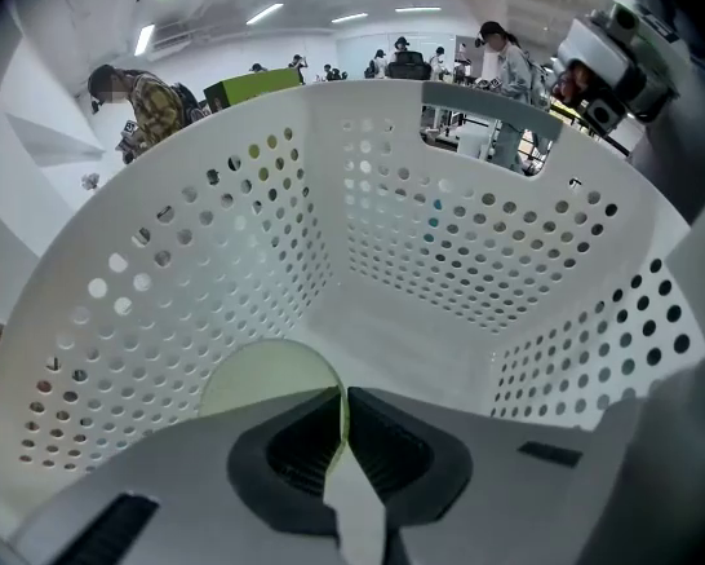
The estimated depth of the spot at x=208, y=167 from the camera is 0.080 m.
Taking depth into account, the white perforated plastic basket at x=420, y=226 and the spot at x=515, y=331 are 0.141 m apart.
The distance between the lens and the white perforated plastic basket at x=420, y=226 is 0.141 m.
